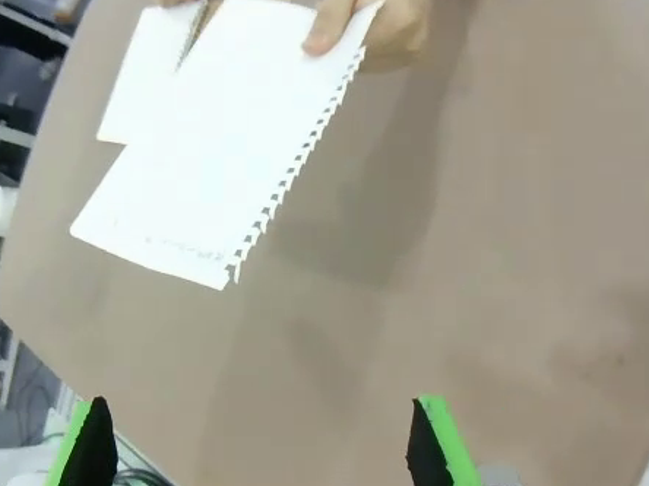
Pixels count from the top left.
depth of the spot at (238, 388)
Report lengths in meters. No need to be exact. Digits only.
0.50
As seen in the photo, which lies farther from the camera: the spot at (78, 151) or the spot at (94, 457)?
spot at (78, 151)
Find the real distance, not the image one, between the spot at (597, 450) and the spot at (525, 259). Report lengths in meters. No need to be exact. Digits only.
0.15
